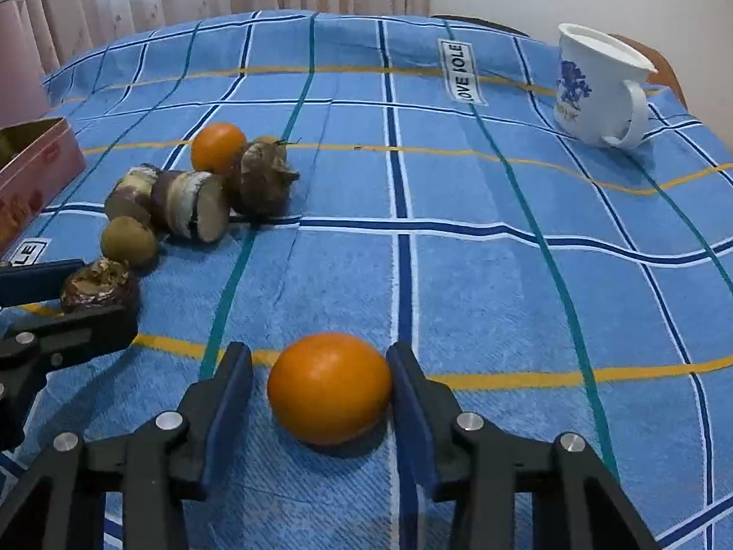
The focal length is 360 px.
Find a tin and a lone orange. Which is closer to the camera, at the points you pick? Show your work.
Tin: at (17, 195), depth ≈ 19.0 cm
Lone orange: at (329, 387), depth ≈ 9.1 cm
Depths: 9.1 < 19.0
Closer: lone orange
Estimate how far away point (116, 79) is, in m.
0.39
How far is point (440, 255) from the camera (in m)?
0.16
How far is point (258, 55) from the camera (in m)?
0.35
